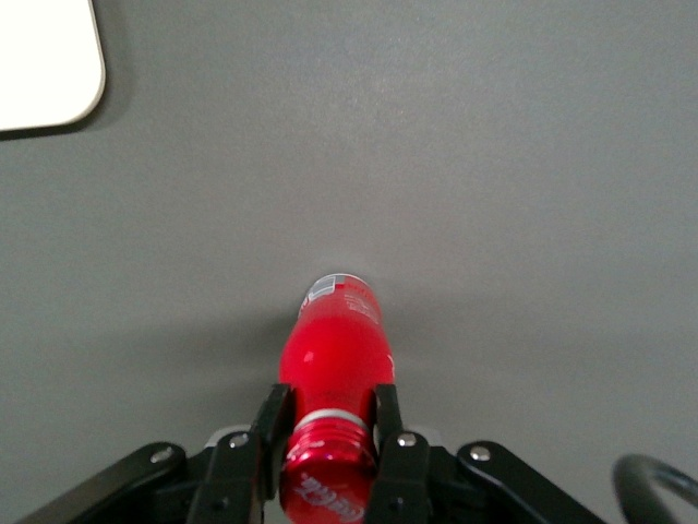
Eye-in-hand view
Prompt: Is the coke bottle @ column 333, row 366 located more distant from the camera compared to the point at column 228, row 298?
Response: No.

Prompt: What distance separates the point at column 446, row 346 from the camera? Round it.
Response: 30 cm.

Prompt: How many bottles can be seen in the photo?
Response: There is one bottle.

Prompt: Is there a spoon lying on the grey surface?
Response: No, there isn't a spoon.

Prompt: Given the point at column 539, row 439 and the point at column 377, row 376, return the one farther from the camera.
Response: The point at column 539, row 439.

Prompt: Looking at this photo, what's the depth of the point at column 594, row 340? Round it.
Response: 30 cm.

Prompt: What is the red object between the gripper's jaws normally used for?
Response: It is normally used for holding a drink.

